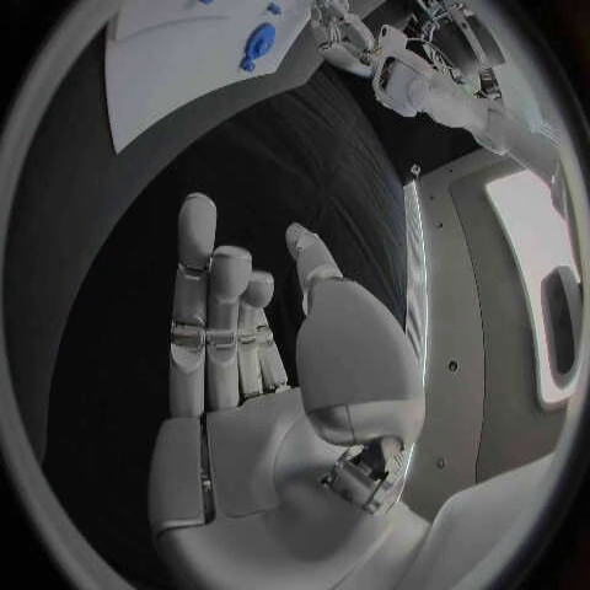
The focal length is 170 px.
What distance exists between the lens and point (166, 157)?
0.204 meters
